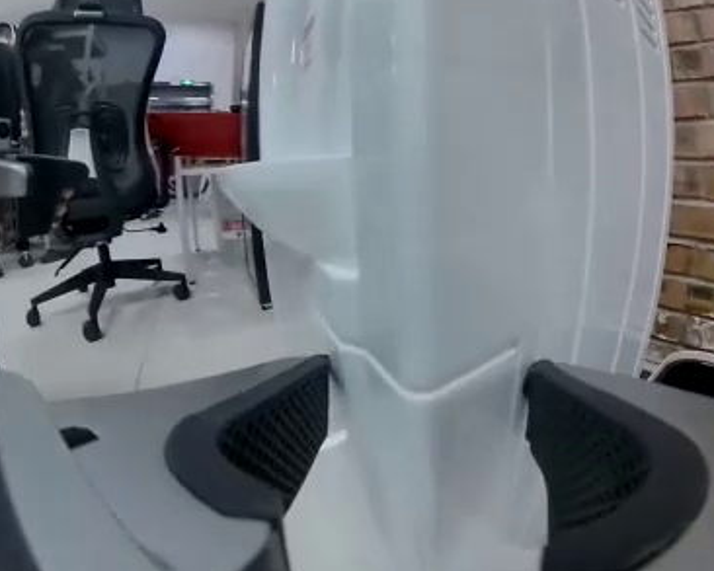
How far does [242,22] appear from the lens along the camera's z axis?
2696 millimetres

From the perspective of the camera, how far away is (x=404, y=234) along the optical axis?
6.0 centimetres

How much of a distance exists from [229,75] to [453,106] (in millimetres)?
4937

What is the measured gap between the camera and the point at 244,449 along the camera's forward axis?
0.217ft

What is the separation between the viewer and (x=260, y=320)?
3.322 ft

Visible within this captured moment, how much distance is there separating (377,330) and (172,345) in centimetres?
98.3

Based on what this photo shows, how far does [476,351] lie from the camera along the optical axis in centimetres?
7.3

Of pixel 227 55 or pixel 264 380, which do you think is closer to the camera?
pixel 264 380

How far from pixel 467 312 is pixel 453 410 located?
2.9 centimetres

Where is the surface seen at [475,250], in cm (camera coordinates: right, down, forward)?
(2.7, -0.7, 6.3)

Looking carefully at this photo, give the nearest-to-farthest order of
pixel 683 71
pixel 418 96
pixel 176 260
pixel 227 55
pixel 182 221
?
pixel 418 96
pixel 683 71
pixel 182 221
pixel 176 260
pixel 227 55

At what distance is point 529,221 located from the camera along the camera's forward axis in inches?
2.68

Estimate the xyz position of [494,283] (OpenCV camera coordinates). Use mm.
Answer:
(34, 1, 69)

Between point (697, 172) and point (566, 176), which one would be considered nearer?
point (566, 176)

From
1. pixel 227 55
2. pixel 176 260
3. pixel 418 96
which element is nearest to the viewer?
pixel 418 96

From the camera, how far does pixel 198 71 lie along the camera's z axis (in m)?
3.382

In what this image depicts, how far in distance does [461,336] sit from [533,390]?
37 mm

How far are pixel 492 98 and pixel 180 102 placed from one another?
534.8 centimetres

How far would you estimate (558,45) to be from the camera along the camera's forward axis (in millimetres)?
55

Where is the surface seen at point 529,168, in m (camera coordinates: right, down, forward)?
(0.044, -0.029, 0.063)

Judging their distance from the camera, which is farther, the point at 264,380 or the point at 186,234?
the point at 186,234

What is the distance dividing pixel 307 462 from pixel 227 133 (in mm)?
1409

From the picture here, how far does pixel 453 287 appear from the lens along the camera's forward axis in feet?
0.209
